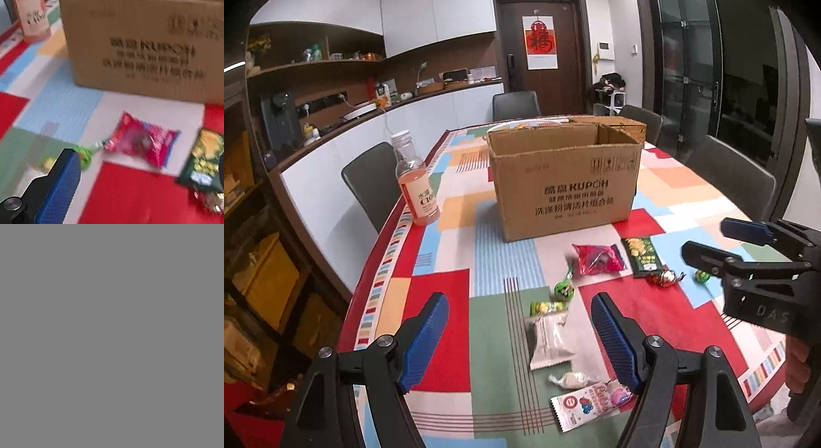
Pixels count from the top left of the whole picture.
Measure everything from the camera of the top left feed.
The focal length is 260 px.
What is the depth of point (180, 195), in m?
0.249
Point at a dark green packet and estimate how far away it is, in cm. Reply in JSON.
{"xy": [207, 159], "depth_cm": 27.1}
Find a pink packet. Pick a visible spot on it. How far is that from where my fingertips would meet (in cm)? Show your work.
Where the fingertips would meet: at (151, 154), depth: about 12.9 cm
Pink packet: at (144, 138), depth: about 28.1 cm
Forward = object depth - fingertip depth = 28.1 - 12.9 = 15.2 cm
Right of the fingertips: about -0.7 cm
Down from the fingertips: about 2.4 cm
Total distance = sqrt(forward^2 + right^2 + down^2) = sqrt(15.2^2 + (-0.7)^2 + 2.4^2) = 15.4 cm
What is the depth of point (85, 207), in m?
0.239
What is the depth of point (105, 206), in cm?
24.1
